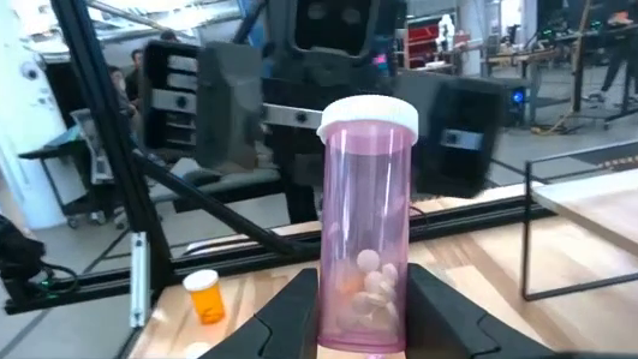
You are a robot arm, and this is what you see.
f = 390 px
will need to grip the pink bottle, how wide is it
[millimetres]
22 mm
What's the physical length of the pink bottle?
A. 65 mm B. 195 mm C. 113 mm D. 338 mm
A
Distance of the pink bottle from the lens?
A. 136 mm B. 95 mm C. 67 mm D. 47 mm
B
